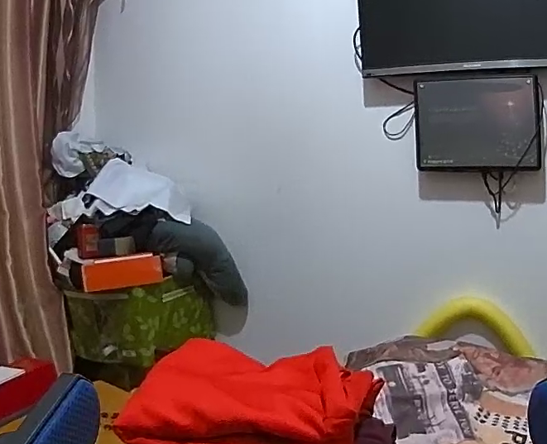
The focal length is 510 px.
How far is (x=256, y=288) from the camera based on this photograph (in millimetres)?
1950

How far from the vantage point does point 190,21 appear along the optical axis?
6.493 feet

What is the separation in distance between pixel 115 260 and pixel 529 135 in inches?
53.22

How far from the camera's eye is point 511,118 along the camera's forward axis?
4.461ft

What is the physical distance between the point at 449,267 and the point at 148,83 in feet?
4.75

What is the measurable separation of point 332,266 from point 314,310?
18.3 cm

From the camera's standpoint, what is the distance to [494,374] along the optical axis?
0.85 metres

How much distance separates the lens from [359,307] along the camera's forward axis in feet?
5.74

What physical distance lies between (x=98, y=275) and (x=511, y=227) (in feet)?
4.37

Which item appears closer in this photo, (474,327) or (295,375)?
(295,375)

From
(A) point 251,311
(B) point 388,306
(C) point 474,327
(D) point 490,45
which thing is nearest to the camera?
(D) point 490,45

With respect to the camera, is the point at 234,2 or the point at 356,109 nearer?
the point at 356,109

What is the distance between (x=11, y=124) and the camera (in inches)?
69.77

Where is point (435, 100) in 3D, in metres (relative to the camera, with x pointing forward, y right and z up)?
(1.469, 0.491, 0.375)

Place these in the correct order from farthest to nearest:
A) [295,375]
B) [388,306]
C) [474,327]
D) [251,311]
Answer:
1. [251,311]
2. [388,306]
3. [474,327]
4. [295,375]

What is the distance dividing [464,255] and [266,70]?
0.97 metres

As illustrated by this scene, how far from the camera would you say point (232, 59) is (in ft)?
6.22

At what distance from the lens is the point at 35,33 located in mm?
1912

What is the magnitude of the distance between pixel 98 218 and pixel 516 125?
1420mm

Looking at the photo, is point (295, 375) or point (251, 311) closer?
point (295, 375)

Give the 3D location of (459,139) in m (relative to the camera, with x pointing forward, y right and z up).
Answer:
(1.443, 0.556, 0.252)

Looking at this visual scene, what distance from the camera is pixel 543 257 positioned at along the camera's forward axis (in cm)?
142.1

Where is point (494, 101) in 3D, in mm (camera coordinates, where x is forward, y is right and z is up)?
(1379, 650, 364)
